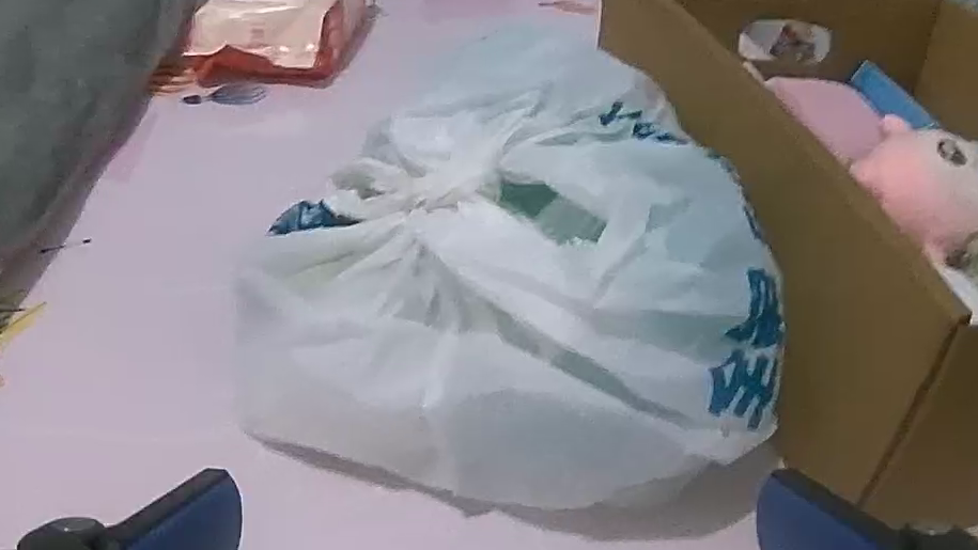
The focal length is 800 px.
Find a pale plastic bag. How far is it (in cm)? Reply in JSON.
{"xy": [530, 301], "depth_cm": 26.1}
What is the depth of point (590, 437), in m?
0.256
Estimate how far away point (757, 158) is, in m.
0.325
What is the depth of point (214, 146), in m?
0.490
